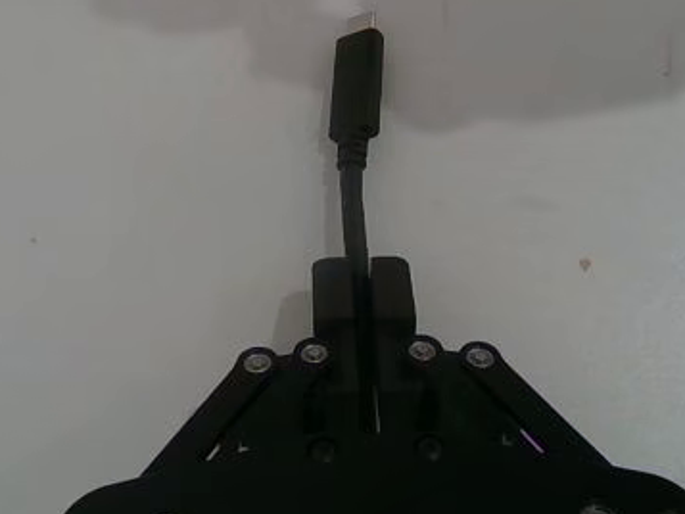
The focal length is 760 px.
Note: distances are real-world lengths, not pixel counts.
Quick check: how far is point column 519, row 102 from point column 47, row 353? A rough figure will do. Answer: Estimated: 0.14 meters.
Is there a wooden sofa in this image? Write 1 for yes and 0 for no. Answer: 0
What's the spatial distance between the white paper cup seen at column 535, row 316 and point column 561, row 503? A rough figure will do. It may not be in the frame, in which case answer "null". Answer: null
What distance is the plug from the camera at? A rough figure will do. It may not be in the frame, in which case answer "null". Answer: That's 0.20 meters.
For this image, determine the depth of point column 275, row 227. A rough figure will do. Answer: The camera is 0.20 meters from point column 275, row 227.
